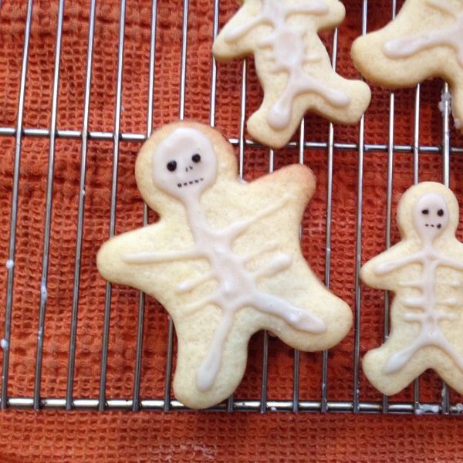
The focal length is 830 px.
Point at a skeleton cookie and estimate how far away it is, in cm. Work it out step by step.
Position in the image: (222, 258)
Edges: (171, 124), (243, 372)
Span in the image = sqrt((243 - 171)^2 + (372 - 124)^2) = 258 px
True span: about 10.1 cm
Depth = focal length * true span / span in the image = 830 * 10.1 / 258 = 32.5 cm
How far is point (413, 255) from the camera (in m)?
0.33
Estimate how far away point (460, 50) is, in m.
0.34
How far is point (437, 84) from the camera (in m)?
0.36
